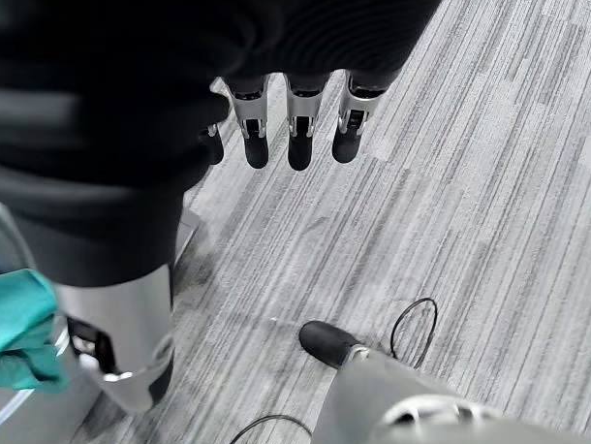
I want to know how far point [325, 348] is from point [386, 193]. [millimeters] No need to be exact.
about 328 mm
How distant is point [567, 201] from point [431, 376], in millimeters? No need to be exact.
about 416 mm
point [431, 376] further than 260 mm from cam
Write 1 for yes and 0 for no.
1
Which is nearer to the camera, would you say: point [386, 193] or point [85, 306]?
point [85, 306]
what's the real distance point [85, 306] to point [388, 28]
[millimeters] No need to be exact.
about 88 mm
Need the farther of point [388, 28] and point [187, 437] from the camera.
point [187, 437]
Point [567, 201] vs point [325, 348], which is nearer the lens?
point [325, 348]
